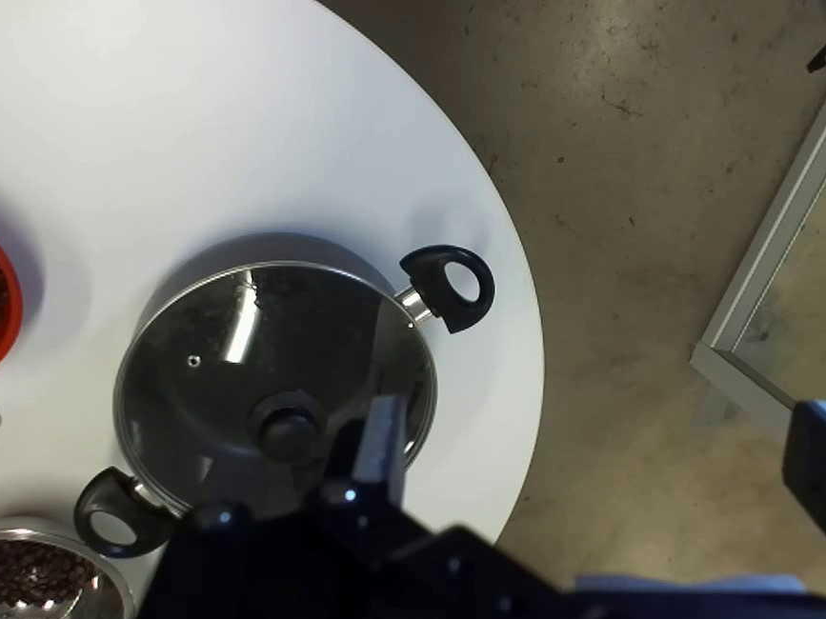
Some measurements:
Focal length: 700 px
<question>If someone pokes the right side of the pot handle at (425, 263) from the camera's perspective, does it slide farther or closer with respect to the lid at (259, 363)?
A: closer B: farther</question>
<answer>A</answer>
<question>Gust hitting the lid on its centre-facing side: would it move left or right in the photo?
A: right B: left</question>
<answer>B</answer>
